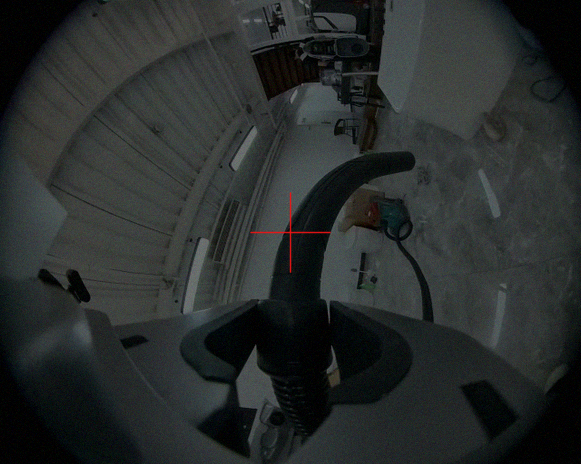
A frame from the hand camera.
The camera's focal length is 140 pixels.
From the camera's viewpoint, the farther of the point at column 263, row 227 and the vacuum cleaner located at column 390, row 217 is the point at column 263, row 227.
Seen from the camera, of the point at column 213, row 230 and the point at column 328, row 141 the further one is the point at column 328, row 141.
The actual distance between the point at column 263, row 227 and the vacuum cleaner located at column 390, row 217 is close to 2.55 m.
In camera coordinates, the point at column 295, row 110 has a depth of 4.40 m.
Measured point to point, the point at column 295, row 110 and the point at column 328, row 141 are 2.53 m apart.
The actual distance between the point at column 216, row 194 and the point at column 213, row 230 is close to 0.69 m.
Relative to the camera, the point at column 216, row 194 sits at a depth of 2.26 m.
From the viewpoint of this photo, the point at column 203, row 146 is 1.74 m away.
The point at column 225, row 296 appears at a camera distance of 2.38 m.
